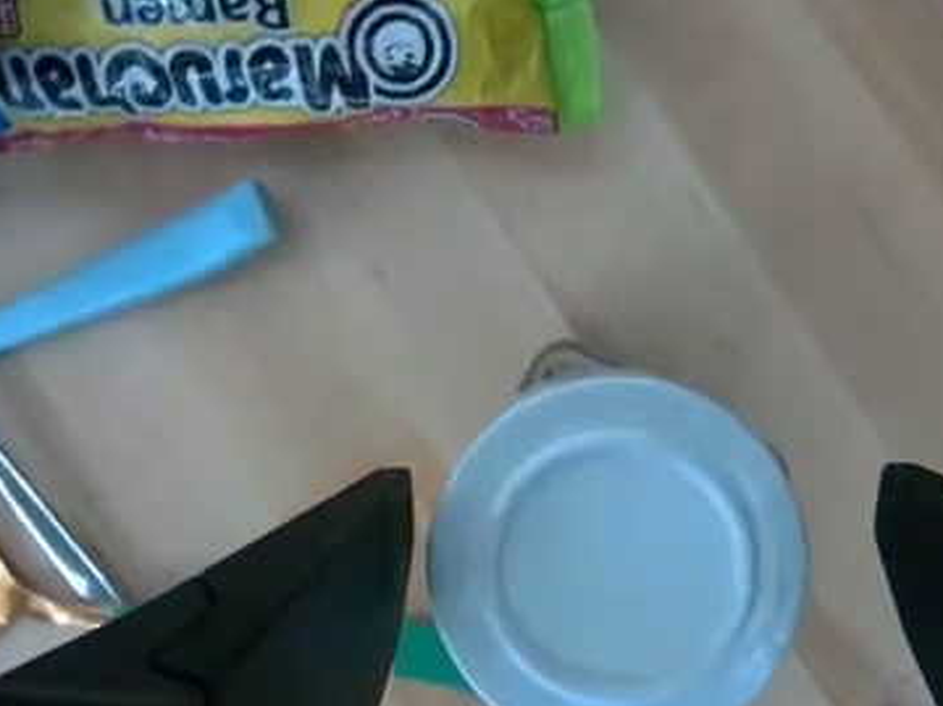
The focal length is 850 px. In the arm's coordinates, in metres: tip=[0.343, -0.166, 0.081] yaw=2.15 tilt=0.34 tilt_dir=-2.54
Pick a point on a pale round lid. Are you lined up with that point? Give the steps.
Pale round lid: at (618, 549)
Going straight down, the gripper lands at: (648, 501)
Offset right in the picture ≈ -0.004 m
Offset up in the picture ≈ -0.003 m
Picture right, in the arm's axes = (cos(yaw), sin(yaw)) = (cos(2.15), sin(2.15)) = (-0.547, 0.837)
Picture up, in the arm's axes = (-sin(yaw), cos(yaw)) = (-0.837, -0.547)
Move = offset right × picture right + offset up × picture up = -0.004 × (-0.547, 0.837) + (-0.003) × (-0.837, -0.547) = (0.005, -0.002) m
Goal = tip + move = (0.343, -0.166) + (0.005, -0.002) = (0.348, -0.168) m
Distance to move = √(0.005² + (-0.002)²) = 0.005 m
Lined up (within 0.02 m)? 0.005 < 0.02, so yes
